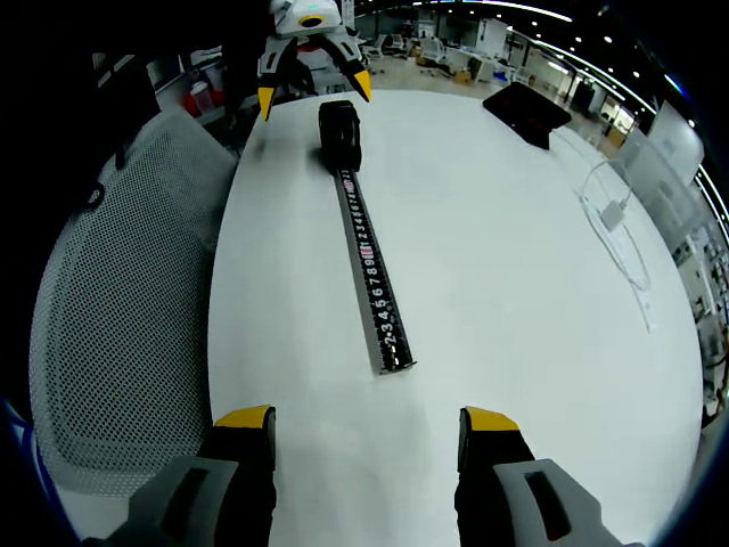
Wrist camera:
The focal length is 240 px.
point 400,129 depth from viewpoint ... 329 mm
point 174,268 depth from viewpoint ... 196 mm
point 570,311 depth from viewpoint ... 189 mm
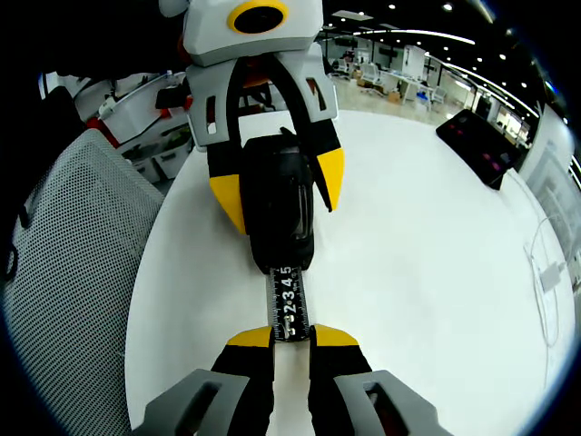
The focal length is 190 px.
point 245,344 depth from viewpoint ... 77 mm
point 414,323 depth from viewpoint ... 120 mm
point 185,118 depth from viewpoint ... 786 mm
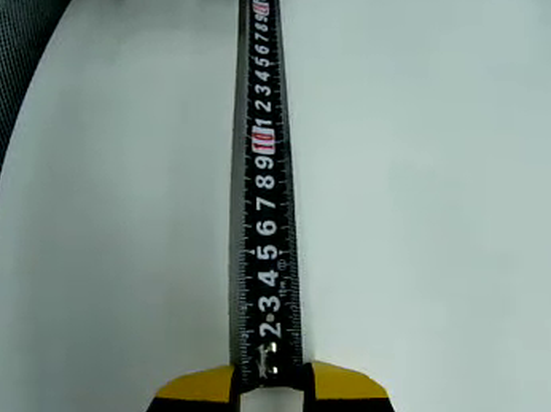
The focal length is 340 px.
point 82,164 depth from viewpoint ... 155 mm
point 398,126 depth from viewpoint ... 166 mm
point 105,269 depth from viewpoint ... 139 mm
